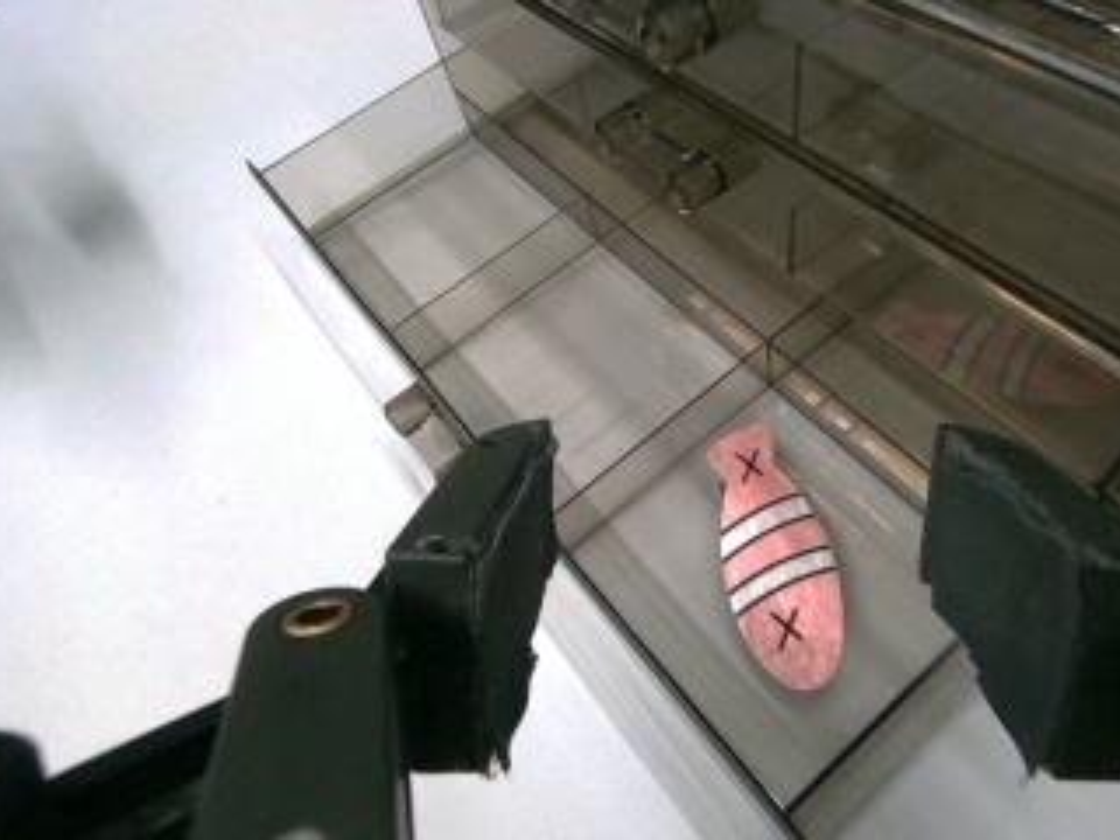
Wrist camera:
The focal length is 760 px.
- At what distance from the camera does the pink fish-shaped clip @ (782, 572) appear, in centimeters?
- Roughly 15.6 cm from the viewpoint.
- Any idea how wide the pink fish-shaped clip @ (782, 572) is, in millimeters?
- 22 mm or so.
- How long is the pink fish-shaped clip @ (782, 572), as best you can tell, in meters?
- 0.057 m.
